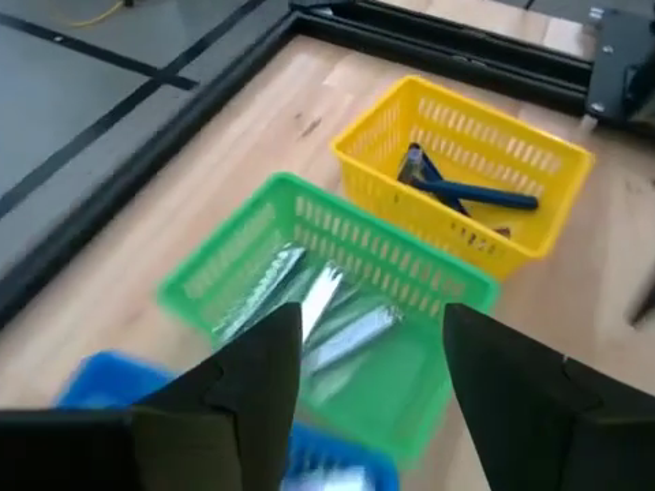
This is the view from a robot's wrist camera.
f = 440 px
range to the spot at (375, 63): 44.8 cm
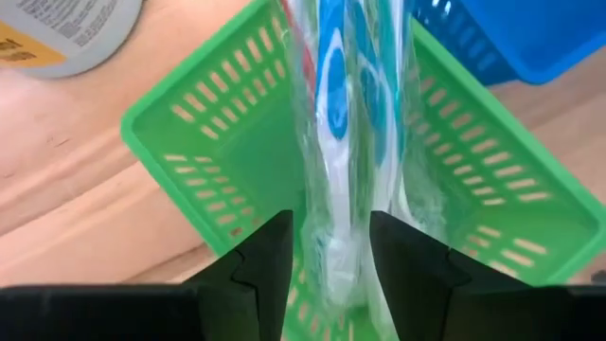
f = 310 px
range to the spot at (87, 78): 18.1 cm
